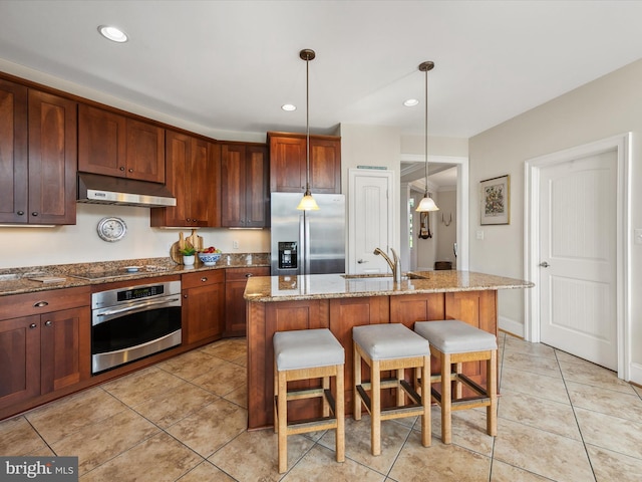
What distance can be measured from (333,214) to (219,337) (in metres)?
2.01

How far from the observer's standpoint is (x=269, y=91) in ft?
9.40

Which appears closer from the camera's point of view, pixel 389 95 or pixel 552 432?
pixel 552 432

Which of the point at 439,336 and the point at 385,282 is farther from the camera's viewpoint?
the point at 385,282

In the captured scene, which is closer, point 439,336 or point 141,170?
point 439,336

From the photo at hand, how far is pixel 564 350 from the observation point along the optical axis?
305 cm

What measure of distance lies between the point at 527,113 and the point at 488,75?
117 cm

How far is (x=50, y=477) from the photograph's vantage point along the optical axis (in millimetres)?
1517

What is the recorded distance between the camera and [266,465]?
61.7 inches

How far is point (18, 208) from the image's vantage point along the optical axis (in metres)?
2.19

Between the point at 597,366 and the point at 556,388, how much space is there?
0.79 m

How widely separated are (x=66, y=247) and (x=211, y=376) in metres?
1.81

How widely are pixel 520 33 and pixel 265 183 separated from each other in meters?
2.85

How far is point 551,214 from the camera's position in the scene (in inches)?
124

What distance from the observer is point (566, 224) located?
118 inches

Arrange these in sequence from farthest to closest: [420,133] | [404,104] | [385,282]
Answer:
[420,133] > [404,104] > [385,282]

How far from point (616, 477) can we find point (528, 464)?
392 millimetres

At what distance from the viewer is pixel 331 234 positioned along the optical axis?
3443mm

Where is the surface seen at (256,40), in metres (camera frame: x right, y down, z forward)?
(-0.47, -1.45, 2.11)

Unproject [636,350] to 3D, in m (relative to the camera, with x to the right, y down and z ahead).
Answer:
(2.60, 0.91, 2.40)

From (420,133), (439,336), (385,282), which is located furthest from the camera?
(420,133)

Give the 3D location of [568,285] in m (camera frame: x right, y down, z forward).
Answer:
(2.57, 0.46, 3.02)

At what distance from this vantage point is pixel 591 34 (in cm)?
205
